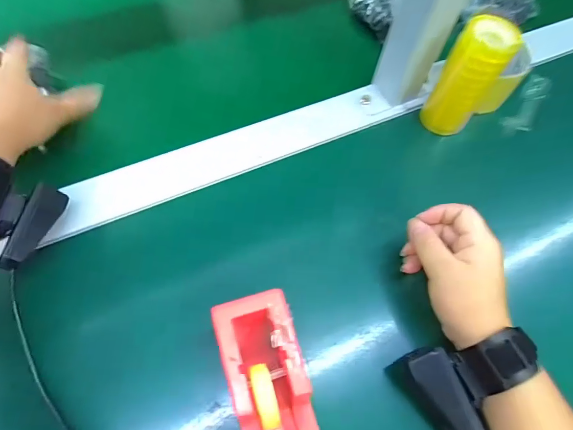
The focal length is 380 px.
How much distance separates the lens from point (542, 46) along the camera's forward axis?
1.635 feet

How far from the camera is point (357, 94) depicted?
1.444 feet

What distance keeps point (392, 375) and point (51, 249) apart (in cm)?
30.8

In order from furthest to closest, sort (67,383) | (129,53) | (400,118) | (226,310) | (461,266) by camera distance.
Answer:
(129,53), (400,118), (67,383), (461,266), (226,310)

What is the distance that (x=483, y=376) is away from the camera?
0.884 feet

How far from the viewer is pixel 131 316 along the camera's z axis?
0.361 meters

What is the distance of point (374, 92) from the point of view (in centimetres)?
44.6

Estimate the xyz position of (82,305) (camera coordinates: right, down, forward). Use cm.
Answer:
(-18.0, 8.0, 34.1)

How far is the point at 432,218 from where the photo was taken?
0.315 m

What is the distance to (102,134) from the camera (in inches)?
21.92

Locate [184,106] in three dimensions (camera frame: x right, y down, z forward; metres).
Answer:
(-0.160, -0.171, 0.601)

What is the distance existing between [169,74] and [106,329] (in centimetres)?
40.2

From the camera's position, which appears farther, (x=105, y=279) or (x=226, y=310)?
(x=105, y=279)

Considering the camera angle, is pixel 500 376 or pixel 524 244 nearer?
pixel 500 376

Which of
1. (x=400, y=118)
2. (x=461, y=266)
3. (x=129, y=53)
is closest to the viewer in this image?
(x=461, y=266)

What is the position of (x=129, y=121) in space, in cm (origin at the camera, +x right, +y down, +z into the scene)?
(-23.3, -13.9, 57.3)

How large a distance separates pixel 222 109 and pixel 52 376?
17.17 inches

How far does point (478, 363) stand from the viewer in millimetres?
271

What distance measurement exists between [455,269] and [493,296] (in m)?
0.031

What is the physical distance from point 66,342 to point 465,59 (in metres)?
0.437

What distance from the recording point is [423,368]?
0.908 ft

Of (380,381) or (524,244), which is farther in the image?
(524,244)

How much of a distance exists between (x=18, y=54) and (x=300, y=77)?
0.371 m
